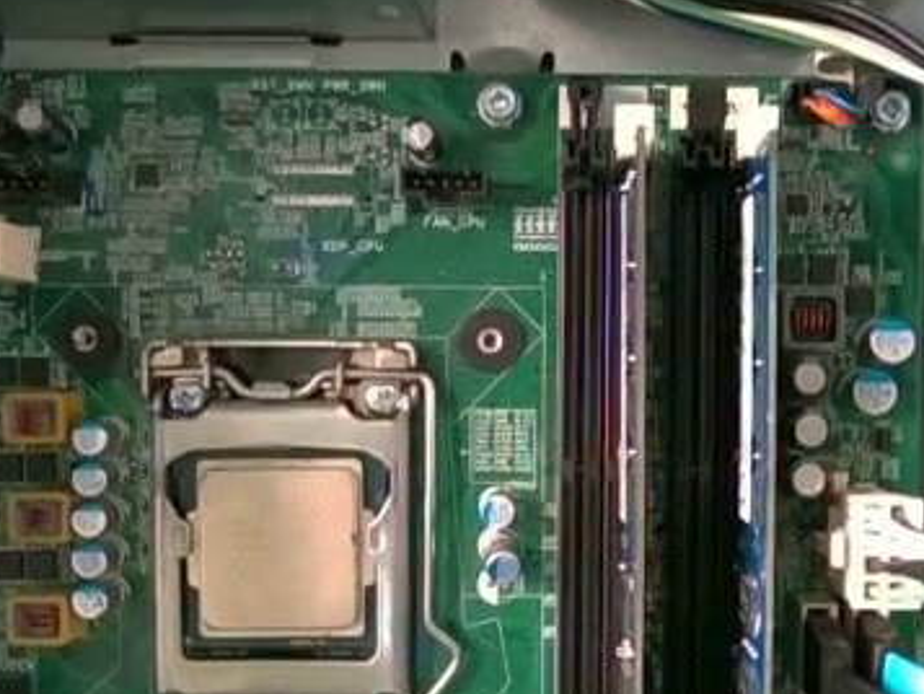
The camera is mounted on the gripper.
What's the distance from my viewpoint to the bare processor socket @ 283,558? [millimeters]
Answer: The bare processor socket @ 283,558 has a depth from the camera of 186mm.
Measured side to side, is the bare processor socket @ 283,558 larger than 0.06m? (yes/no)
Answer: No.
